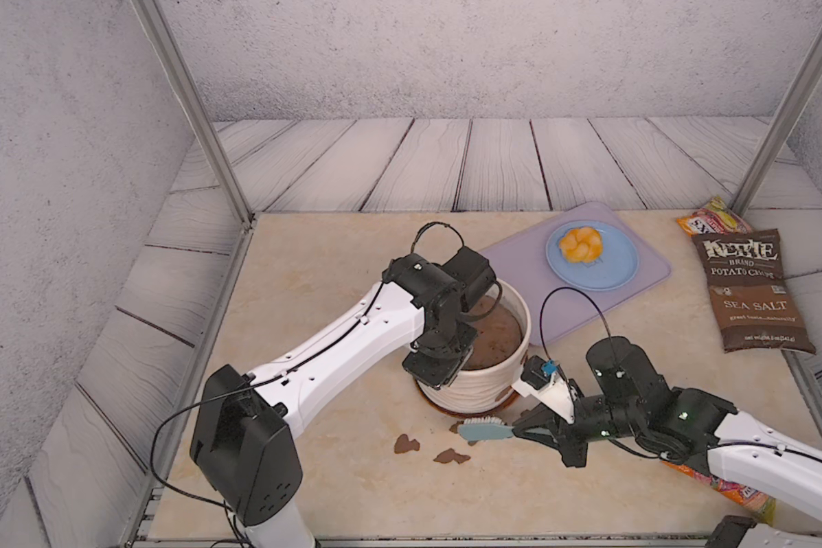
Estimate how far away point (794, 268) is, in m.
1.08
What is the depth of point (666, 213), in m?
1.25
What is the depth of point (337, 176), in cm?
119.1
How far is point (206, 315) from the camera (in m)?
1.10
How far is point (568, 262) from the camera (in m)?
1.12
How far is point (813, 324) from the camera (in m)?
1.01
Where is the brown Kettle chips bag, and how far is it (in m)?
(742, 270), 1.073 m
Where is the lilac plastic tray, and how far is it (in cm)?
(649, 268), 111.9 cm
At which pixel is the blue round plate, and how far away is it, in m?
(617, 266), 1.126 m
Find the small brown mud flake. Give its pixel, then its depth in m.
(448, 454), 0.871 m
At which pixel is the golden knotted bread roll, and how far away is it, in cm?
(581, 245), 112.3 cm
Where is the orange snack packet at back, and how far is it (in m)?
(714, 217), 1.180 m
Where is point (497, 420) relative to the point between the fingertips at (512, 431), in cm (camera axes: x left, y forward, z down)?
2.0, 2.6, -0.7
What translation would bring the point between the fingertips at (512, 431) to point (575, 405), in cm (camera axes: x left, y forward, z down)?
-7.6, -6.2, -5.6
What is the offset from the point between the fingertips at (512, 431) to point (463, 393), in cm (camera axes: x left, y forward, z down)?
7.0, 10.3, -2.6
